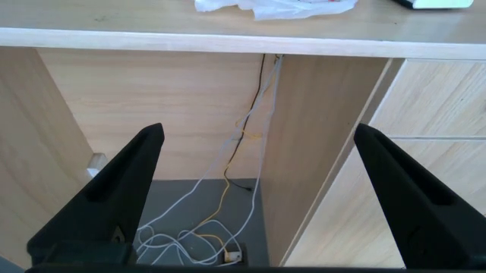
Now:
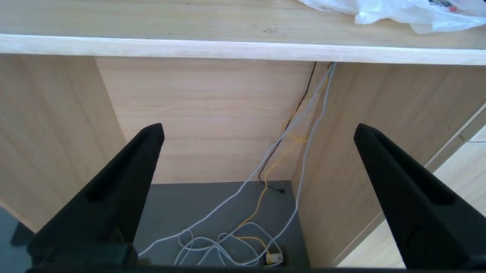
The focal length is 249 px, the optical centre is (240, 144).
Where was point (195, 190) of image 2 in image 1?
[161, 187]
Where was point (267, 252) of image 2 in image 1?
[225, 250]
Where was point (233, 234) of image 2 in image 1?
[194, 232]
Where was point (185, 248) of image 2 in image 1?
[144, 245]
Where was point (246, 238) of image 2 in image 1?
[206, 236]
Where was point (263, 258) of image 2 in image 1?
[221, 256]
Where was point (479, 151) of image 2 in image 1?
hidden
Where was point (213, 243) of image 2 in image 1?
[172, 241]
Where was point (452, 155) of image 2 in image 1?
[353, 152]
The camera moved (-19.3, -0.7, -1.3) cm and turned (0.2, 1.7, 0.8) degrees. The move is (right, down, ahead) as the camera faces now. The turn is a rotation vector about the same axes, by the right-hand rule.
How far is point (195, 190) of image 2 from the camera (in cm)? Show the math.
In image 1: (161, 187)
Lens distortion: small
With the camera's turn undone = (161, 187) rotated by (-0.2, -1.7, -0.8) degrees = (153, 189)
Parallax in x = 153 - 195 = -42 px
Pixels from centre = 153 - 240 = -87 px
Depth = (focal length * move right - pixels from centre * move ahead) / parallax = (249 * (-19.3) - (-87) * (-1.3)) / (-42) = (-4805.7 - 113.1) / (-42) = -4918.8 / (-42) = 117.1 cm
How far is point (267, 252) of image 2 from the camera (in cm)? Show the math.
In image 1: (225, 250)
Lens distortion: small
With the camera's turn undone = (225, 250) rotated by (-0.2, -1.7, -0.8) degrees = (219, 252)
Parallax in x = 219 - 267 = -48 px
Pixels from centre = 219 - 240 = -21 px
Depth = (focal length * move right - pixels from centre * move ahead) / parallax = (249 * (-19.3) - (-21) * (-1.3)) / (-48) = (-4805.7 - 27.3) / (-48) = -4833 / (-48) = 100.7 cm
